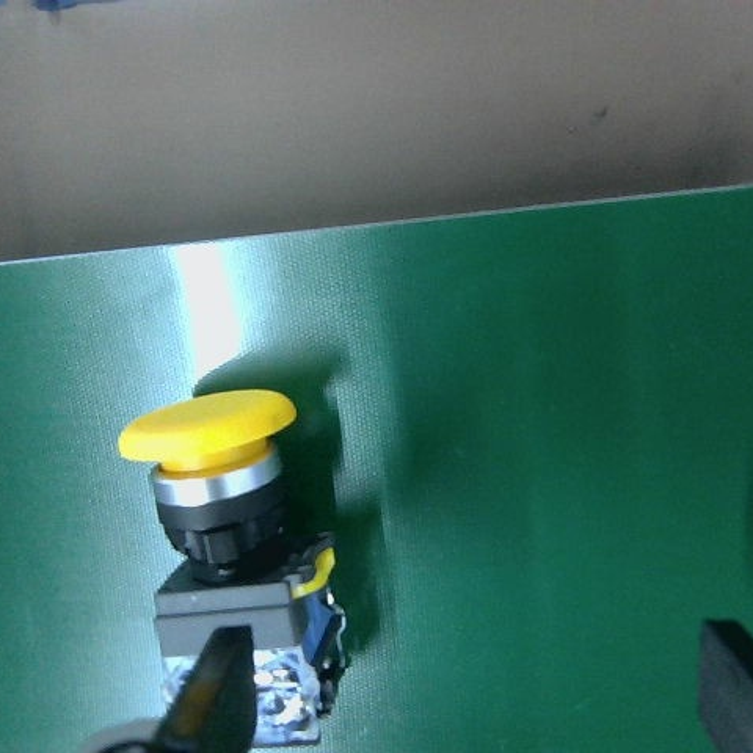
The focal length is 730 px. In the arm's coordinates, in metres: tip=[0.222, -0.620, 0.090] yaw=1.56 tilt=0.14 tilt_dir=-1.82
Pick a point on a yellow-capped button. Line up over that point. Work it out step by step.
Yellow-capped button: at (221, 430)
Spot straight below the gripper: (478, 597)
Gap right in the image ≈ -0.054 m
Gap up in the image ≈ 0.047 m
Image right, in the arm's axes = (cos(yaw), sin(yaw)) = (cos(1.56), sin(1.56)) = (0.011, 1.000)
Image up, in the arm's axes = (-sin(yaw), cos(yaw)) = (-1.000, 0.011)
Move = gap right × image right + gap up × image up = -0.054 × (0.011, 1.000) + 0.047 × (-1.000, 0.011) = (-0.048, -0.053) m
Target = tip + move = (0.222, -0.620) + (-0.048, -0.053) = (0.174, -0.673) m
Distance to move = √((-0.048)² + (-0.053)²) = 0.072 m
Lined up already (within 0.02 m)? 0.072 ≥ 0.02, so no
